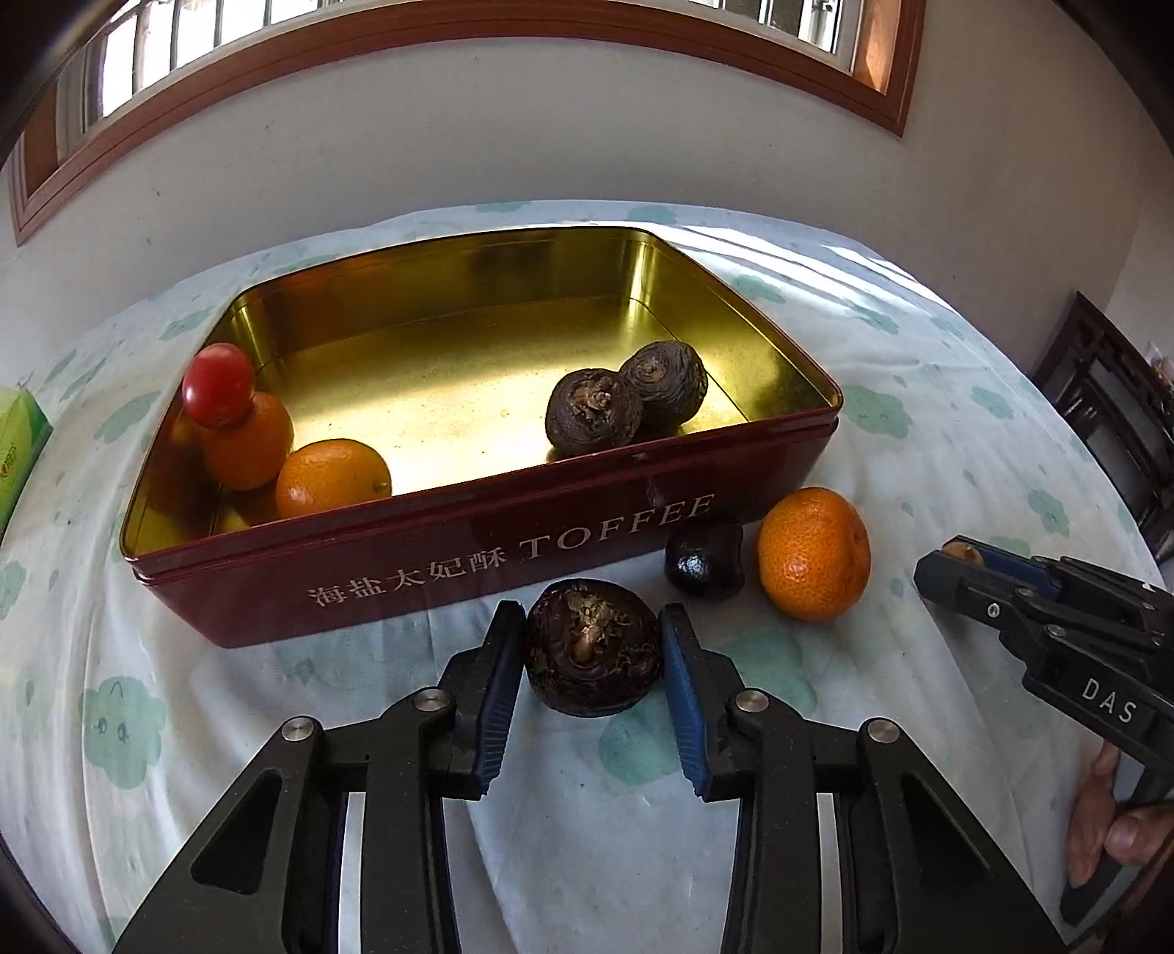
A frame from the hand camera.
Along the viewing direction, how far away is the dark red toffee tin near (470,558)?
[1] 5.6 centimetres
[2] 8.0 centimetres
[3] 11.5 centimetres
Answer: 3
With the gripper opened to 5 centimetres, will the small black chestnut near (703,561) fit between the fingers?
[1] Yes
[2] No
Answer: 1
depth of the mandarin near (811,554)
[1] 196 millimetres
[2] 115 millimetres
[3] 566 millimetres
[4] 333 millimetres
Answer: 2
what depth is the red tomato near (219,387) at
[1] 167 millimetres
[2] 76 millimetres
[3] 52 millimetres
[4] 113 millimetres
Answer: 4
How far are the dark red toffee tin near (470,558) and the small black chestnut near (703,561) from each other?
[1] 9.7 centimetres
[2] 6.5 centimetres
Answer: 2
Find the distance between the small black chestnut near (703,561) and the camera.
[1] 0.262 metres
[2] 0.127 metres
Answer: 2
